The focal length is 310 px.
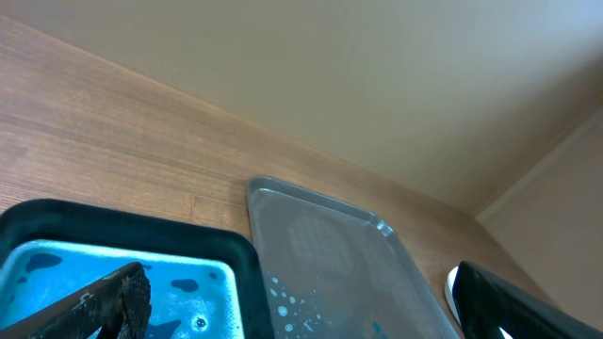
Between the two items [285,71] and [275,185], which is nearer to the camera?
[275,185]

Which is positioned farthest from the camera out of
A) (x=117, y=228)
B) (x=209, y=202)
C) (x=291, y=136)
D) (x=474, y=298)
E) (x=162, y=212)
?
(x=291, y=136)

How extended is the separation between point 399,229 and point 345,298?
28.5 cm

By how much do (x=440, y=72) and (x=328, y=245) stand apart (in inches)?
18.73

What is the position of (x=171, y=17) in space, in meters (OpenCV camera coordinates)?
(-0.212, -0.248, 0.493)

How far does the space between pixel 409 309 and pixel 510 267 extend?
0.57 m

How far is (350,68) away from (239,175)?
328mm

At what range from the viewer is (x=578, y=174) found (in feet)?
2.66

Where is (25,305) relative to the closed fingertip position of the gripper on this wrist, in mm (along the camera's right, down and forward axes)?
(-177, 54, 100)

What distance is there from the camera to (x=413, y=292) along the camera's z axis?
18.03 inches

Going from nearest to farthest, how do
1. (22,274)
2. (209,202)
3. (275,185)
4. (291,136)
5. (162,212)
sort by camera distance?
(22,274) → (162,212) → (209,202) → (275,185) → (291,136)

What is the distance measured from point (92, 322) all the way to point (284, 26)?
21.68 inches

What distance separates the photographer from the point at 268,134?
62.6 centimetres

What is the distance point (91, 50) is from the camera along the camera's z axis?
19.50 inches

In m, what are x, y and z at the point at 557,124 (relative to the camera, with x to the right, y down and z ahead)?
(0.712, -0.126, 0.844)

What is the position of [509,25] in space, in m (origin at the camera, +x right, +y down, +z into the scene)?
(0.433, -0.301, 0.632)

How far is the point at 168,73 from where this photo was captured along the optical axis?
0.54 metres

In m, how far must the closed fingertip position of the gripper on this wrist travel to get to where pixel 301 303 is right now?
0.25

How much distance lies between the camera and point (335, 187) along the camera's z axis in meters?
0.60

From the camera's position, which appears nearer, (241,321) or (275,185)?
(241,321)

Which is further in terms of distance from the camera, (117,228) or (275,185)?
(275,185)

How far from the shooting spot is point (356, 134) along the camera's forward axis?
2.350 feet

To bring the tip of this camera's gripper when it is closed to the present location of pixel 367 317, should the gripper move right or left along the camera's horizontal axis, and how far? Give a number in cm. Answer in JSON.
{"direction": "right", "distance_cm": 7.9}

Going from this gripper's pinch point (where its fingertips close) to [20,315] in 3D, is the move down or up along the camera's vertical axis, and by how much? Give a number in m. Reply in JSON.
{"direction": "down", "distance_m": 0.058}

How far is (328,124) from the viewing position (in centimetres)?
68.3

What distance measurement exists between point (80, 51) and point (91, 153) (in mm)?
260

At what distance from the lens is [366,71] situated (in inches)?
24.61
